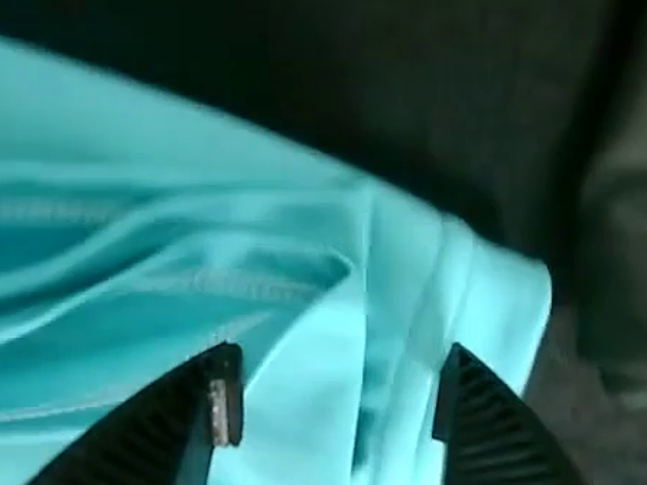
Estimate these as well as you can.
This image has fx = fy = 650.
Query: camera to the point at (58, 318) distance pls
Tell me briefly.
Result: Its depth is about 137 mm.
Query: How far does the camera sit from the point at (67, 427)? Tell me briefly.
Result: About 137 mm.
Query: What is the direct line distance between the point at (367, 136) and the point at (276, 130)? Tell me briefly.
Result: Approximately 20 mm.
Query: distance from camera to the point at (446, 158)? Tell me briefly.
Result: The camera is 149 mm from the point at (446, 158).
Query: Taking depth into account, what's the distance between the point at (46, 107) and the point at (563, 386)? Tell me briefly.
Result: Straight line: 139 mm.
